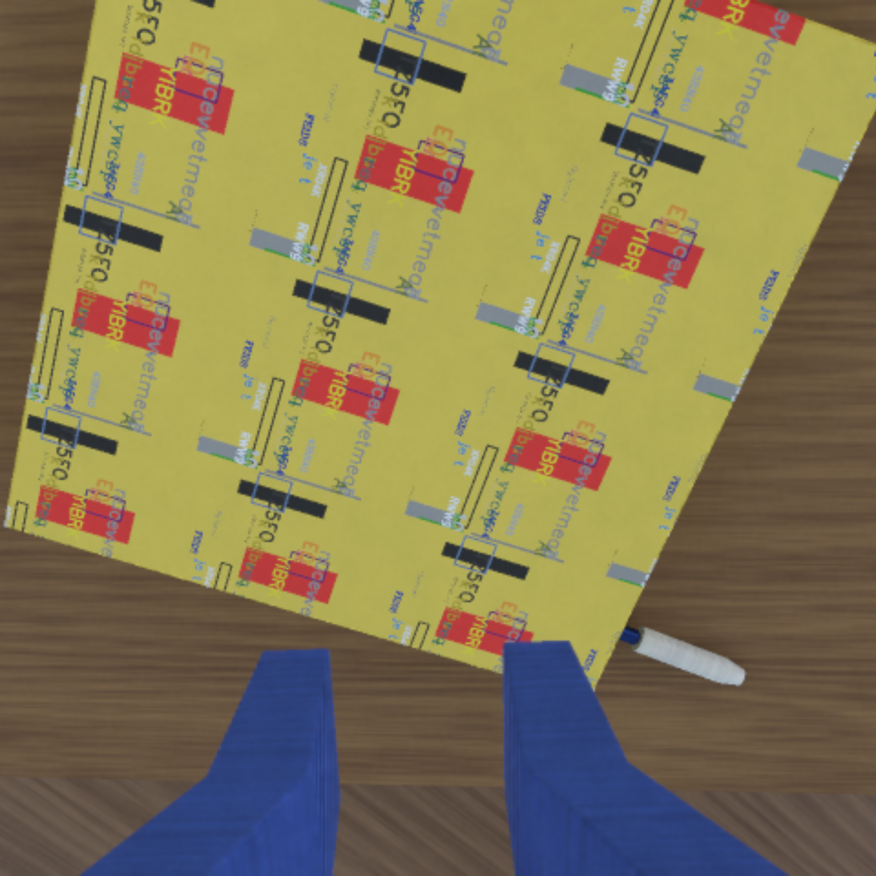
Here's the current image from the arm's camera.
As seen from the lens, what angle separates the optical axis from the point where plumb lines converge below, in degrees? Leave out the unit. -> 24
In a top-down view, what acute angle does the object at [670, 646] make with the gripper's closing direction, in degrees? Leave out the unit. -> 24
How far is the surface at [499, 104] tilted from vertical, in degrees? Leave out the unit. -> 90
